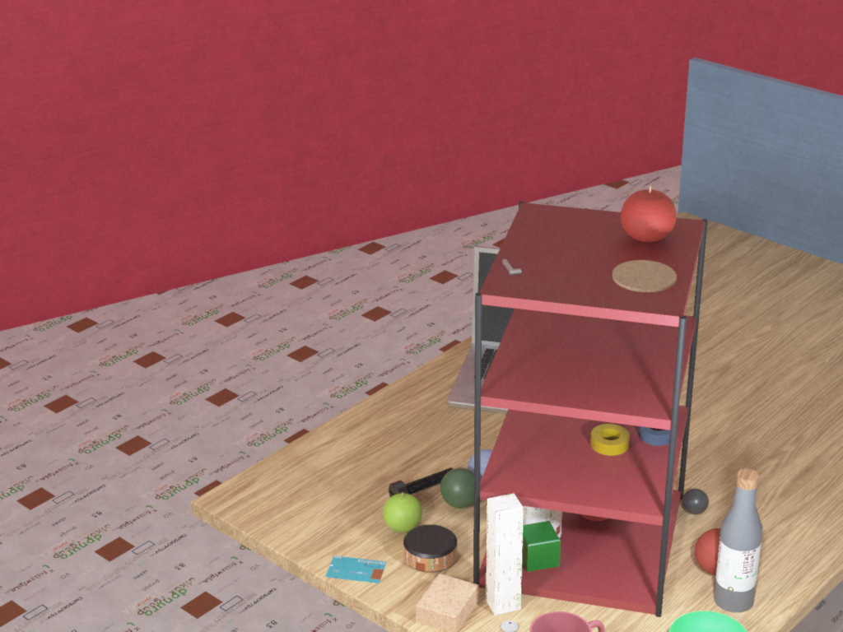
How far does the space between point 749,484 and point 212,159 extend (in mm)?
2817

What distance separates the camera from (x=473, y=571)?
236.5 cm

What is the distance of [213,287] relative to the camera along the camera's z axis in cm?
485.4

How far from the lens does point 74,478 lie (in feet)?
12.997

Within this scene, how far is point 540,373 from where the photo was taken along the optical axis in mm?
2266

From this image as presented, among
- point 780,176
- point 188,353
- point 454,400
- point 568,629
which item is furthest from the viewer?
point 188,353

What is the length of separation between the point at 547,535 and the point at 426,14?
2787 mm

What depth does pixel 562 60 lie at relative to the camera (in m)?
5.181

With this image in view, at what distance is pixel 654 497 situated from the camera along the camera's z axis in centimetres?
227.5

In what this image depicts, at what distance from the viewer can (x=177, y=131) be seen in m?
4.620

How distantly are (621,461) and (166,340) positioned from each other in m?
2.457

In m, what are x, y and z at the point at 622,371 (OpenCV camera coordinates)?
(0.294, 0.081, 2.268)

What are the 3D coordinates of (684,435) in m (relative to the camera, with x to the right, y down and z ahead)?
(0.426, 0.194, 2.512)

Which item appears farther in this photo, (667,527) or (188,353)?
(188,353)

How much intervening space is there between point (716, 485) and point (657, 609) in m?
0.363

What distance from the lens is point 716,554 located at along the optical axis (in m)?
2.361

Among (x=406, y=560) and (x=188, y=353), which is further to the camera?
(x=188, y=353)
